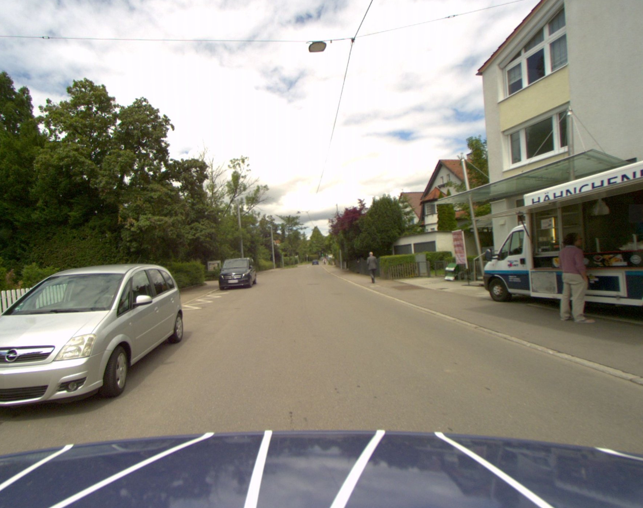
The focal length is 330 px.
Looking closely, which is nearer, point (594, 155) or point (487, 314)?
point (487, 314)

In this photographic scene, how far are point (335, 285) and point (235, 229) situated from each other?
20441 millimetres

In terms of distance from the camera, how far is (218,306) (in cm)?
1229

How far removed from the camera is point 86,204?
15243mm

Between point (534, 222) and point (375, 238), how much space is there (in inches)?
737

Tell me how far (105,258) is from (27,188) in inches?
198

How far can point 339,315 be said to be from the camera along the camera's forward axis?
1000 cm

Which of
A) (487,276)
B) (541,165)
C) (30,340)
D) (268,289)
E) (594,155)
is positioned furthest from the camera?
(268,289)

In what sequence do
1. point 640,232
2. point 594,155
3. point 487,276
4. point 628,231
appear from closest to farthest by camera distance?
point 640,232, point 628,231, point 487,276, point 594,155

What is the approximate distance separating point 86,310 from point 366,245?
2362 cm

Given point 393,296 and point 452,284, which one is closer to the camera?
point 393,296

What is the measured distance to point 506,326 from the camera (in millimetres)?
7840

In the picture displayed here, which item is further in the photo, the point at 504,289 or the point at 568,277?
the point at 504,289

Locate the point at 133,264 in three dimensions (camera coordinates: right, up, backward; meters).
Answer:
(-9.70, -0.56, -15.64)

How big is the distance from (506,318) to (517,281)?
1.18 metres

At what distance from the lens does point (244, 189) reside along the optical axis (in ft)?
129

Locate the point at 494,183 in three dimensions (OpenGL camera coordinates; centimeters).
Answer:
(683, 285, -1503)

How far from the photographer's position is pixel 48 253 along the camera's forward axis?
48.3ft

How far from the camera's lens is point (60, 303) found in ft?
15.3

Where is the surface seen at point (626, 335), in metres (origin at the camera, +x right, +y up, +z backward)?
(5.09, -1.41, -6.57)

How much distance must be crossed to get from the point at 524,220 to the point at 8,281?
40.0 feet

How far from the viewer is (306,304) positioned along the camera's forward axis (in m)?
12.3

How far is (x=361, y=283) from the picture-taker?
20178 mm
